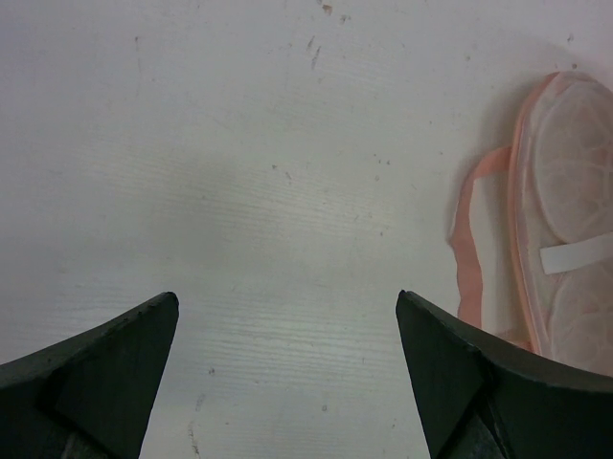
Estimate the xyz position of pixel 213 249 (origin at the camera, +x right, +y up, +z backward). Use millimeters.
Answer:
(-70, -12, -262)

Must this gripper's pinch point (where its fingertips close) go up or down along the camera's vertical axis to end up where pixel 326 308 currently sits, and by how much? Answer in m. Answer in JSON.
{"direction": "down", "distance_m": 0.034}

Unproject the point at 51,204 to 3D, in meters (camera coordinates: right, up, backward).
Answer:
(-0.164, 0.018, -0.232)

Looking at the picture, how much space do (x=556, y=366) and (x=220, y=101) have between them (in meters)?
0.251

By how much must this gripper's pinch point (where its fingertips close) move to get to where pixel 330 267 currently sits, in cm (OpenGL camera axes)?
(2.2, -0.2, -14.1)

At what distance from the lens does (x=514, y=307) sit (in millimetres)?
339

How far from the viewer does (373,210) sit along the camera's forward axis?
0.985 feet

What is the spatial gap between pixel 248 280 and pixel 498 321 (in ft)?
0.753

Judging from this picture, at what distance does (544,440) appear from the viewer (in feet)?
0.197

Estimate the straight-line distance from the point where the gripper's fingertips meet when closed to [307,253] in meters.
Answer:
0.136

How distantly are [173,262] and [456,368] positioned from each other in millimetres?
209

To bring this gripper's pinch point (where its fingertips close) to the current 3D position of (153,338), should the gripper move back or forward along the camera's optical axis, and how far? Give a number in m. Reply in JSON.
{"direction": "back", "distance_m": 0.027}

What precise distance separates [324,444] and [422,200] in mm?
211

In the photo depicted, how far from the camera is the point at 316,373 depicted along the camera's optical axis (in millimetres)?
286

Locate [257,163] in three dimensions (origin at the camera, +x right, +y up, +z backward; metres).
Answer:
(-0.040, 0.051, -0.271)

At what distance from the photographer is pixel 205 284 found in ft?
0.855

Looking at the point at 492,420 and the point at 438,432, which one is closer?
the point at 492,420

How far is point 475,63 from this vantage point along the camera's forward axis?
1.084 feet

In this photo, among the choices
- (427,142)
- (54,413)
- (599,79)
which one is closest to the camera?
(54,413)

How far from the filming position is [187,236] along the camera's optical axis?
0.843 feet

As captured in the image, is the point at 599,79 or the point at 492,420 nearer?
the point at 492,420

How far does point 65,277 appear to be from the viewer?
0.769ft

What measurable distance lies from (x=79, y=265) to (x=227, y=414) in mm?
144

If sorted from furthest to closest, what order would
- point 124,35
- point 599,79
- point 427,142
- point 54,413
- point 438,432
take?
point 599,79
point 427,142
point 124,35
point 438,432
point 54,413

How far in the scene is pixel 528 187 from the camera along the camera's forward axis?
30.3 cm

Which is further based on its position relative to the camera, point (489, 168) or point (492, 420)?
point (489, 168)
